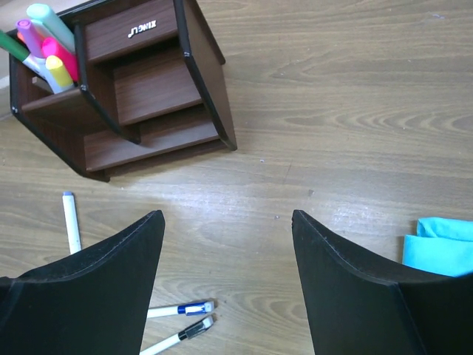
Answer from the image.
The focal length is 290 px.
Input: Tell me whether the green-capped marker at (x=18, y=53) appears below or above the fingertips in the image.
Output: above
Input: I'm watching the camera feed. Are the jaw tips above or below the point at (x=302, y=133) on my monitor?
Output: below
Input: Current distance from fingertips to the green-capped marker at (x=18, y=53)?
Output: approximately 28.2 cm
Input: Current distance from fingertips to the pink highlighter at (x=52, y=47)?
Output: approximately 22.5 cm
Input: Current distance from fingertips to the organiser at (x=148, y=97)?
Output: approximately 19.6 cm
